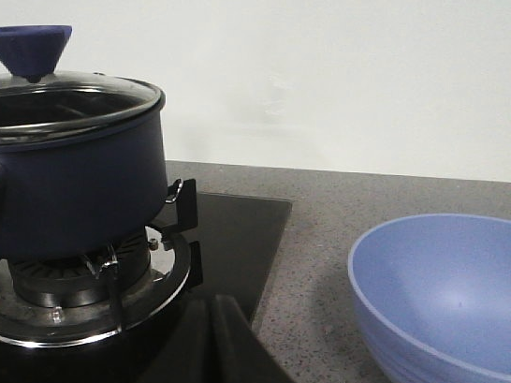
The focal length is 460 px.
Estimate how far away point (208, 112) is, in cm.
59.4
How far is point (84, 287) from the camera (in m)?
0.332
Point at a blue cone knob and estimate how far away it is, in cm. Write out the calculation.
Pixel: (27, 49)
Edges: (23, 26), (23, 77)
Apparent size = 77 - 26 = 51 px
True size ≈ 3.3 cm
Depth = focal length · true size / apparent size = 460 · 3.3 / 51 = 29.8 cm
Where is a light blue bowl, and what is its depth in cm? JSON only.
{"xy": [445, 312], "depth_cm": 31.7}
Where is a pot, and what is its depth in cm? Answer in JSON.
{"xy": [53, 189], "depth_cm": 27.8}
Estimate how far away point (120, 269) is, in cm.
34.3
